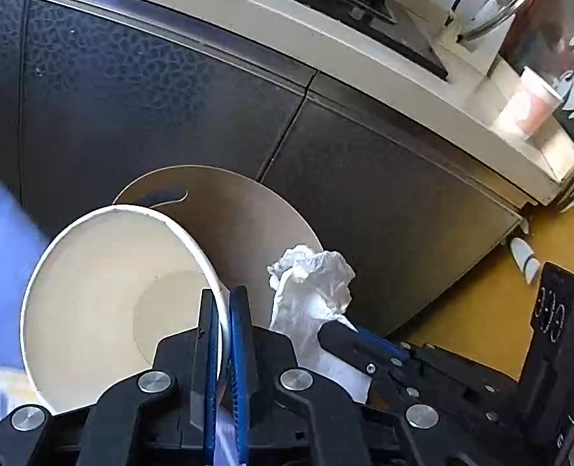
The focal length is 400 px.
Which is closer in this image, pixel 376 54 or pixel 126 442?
pixel 126 442

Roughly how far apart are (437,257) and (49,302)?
0.58 meters

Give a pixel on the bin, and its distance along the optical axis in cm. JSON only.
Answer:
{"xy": [255, 221], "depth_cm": 44.9}

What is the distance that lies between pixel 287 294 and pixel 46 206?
588mm

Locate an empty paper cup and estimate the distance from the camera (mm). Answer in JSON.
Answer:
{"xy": [112, 299], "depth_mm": 145}

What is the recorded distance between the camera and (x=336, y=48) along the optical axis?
388 millimetres

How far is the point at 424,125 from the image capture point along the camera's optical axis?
45.6 centimetres

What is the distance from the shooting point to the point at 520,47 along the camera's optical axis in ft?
2.16

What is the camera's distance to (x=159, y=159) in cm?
52.9

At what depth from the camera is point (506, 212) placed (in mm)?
533

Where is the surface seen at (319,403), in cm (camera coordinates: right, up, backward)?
(0.7, -3.4, -7.6)

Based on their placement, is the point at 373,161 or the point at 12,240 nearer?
the point at 12,240

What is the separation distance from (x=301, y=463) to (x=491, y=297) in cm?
63.1

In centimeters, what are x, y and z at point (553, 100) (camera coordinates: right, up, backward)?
(36.8, 16.4, -43.5)

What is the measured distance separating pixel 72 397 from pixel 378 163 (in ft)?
1.47

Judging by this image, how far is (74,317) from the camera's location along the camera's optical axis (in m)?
0.14

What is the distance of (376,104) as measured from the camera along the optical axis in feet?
1.47

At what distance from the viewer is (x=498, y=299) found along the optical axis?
583 millimetres

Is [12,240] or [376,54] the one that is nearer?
[12,240]
